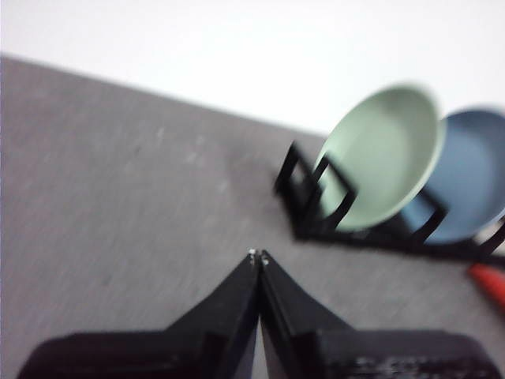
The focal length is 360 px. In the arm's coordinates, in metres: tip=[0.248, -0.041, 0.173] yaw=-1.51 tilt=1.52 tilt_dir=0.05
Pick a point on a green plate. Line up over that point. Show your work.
Green plate: pixel (387, 144)
Where the gripper would land: below the image
Offset right in the image ≈ 0.182 m
Offset up in the image ≈ 0.357 m
Image right, in the arm's axes = (cos(yaw), sin(yaw)) = (cos(-1.51), sin(-1.51)) = (0.061, -0.998)
Image up, in the arm's axes = (-sin(yaw), cos(yaw)) = (0.998, 0.061)
Move = offset right × image right + offset up × image up = 0.182 × (0.061, -0.998) + 0.357 × (0.998, 0.061) = (0.367, -0.160) m
Goal = tip + move = (0.248, -0.041) + (0.367, -0.160) = (0.615, -0.201) m
Length of the move = √(0.367² + (-0.160)²) = 0.400 m
Lined up before moving (within 0.02 m)? 0.400 ≥ 0.02, so no
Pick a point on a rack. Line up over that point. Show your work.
Rack: pixel (301, 193)
Where the gripper would land: below the image
Offset right in the image ≈ 0.087 m
Offset up in the image ≈ 0.315 m
Image right, in the arm's axes = (cos(yaw), sin(yaw)) = (cos(-1.51), sin(-1.51)) = (0.061, -0.998)
Image up, in the arm's axes = (-sin(yaw), cos(yaw)) = (0.998, 0.061)
Move = offset right × image right + offset up × image up = 0.087 × (0.061, -0.998) + 0.315 × (0.998, 0.061) = (0.320, -0.068) m
Goal = tip + move = (0.248, -0.041) + (0.320, -0.068) = (0.568, -0.109) m
Length of the move = √(0.320² + (-0.068)²) = 0.327 m
Lined up before moving (within 0.02 m)? 0.327 ≥ 0.02, so no
